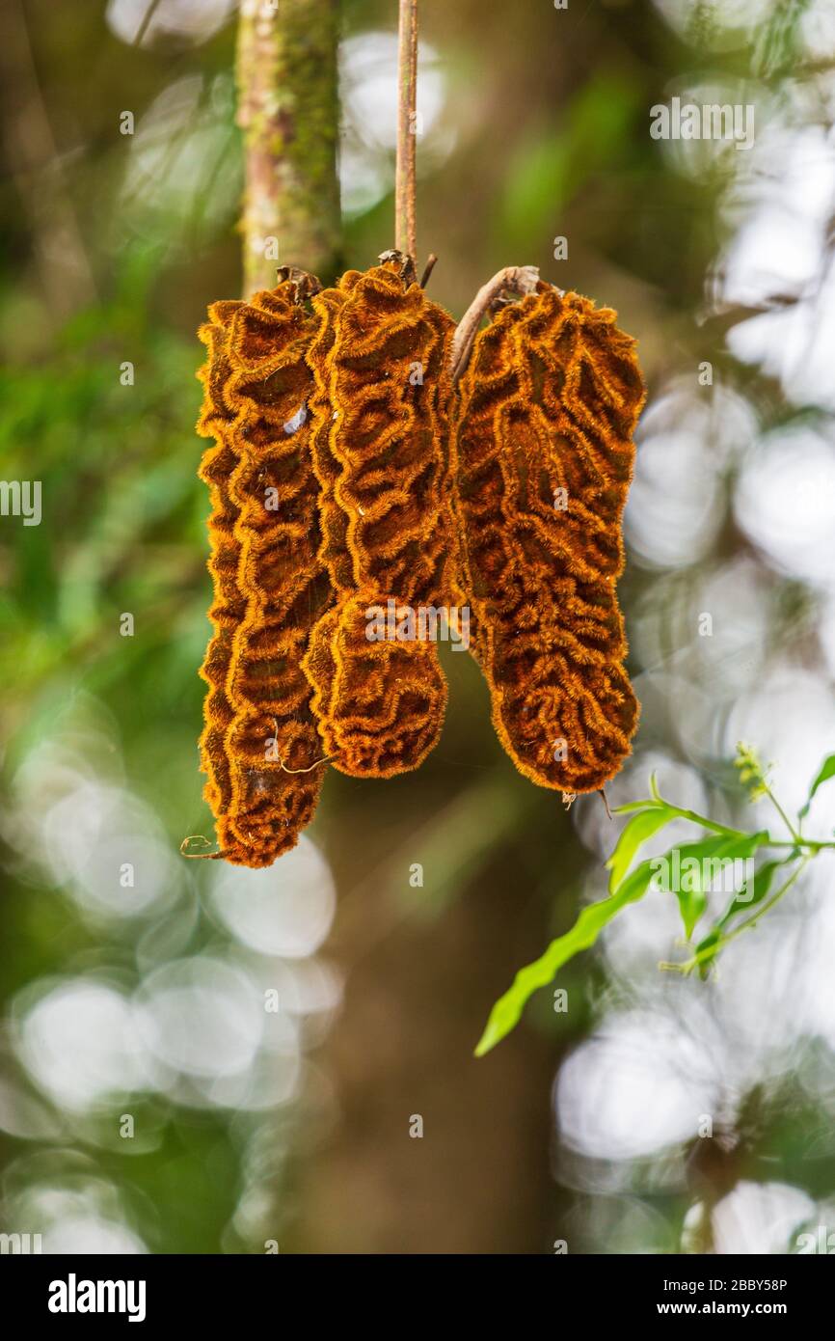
The longest measurement of the green leaf located at (x=560, y=956) is around 54 millimeters.
The longest measurement of the orange seed pod located at (x=258, y=576) is around 118 millimeters.
The distance from the camera to the thin brown stem located at (x=483, y=305) is 420 millimeters.
